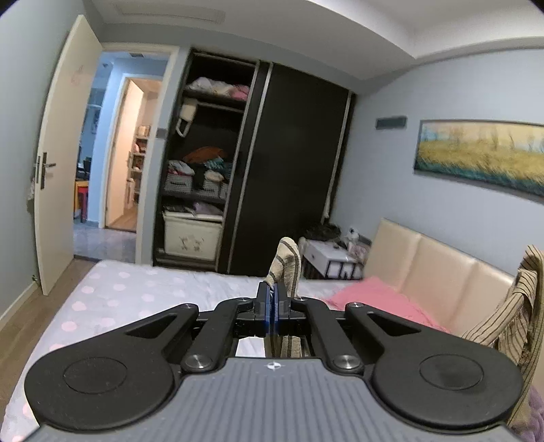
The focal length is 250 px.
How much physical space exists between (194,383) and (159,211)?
2422 mm

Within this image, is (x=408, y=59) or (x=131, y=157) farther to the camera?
(x=131, y=157)

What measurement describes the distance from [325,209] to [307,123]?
922 millimetres

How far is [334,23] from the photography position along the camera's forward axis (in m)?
1.313

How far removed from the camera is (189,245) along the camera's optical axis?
7.818 ft

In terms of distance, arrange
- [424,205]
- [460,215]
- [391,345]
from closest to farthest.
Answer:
[391,345] < [460,215] < [424,205]

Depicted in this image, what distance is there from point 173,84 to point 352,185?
201.9 centimetres

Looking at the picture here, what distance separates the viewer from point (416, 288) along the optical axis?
4.547 feet

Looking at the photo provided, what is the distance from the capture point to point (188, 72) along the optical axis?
203.7 centimetres

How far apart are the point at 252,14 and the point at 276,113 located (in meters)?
1.083

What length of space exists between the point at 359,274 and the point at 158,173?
6.373 ft

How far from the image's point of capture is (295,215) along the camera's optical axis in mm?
2525

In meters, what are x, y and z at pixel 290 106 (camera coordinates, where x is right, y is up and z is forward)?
(0.181, 1.208, 2.330)

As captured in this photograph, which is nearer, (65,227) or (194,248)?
(65,227)

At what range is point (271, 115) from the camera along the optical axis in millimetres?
2297

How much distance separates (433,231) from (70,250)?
294.6 centimetres

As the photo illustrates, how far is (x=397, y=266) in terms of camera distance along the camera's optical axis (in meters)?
1.611

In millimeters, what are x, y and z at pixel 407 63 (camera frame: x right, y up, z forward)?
(1133, 1373, 1571)

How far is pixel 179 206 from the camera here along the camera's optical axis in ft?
7.879

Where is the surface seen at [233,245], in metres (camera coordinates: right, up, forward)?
(-0.371, -0.169, 2.392)

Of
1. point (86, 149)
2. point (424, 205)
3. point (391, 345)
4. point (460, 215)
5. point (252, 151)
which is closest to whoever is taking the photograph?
point (391, 345)

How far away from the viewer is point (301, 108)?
7.747ft

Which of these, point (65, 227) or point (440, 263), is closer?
point (440, 263)
